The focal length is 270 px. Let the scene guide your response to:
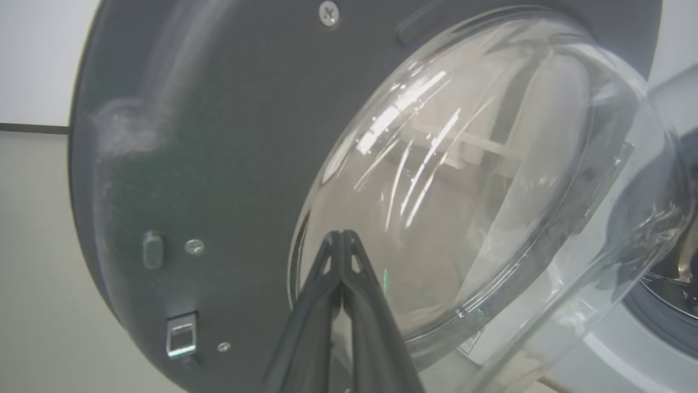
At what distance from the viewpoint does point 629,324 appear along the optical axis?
34.6 centimetres

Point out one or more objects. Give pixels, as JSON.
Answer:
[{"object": "door", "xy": [452, 179]}]

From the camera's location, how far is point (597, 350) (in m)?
0.370

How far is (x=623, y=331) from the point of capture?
35.2cm

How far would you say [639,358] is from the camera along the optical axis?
13.55 inches

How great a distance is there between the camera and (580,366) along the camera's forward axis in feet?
1.279
